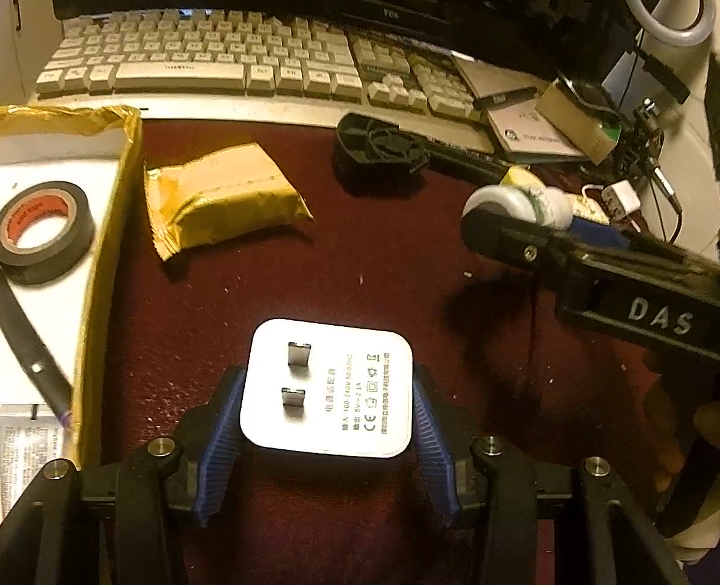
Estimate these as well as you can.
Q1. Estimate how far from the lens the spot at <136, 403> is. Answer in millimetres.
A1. 123mm.

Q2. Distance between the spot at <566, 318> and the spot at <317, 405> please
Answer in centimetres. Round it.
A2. 7cm.

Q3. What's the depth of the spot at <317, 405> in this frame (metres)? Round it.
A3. 0.10m.

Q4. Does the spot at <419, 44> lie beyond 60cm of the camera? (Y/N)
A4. N.

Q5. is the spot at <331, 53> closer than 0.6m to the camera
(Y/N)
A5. Y.

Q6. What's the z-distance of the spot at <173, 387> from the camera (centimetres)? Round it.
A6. 13cm.

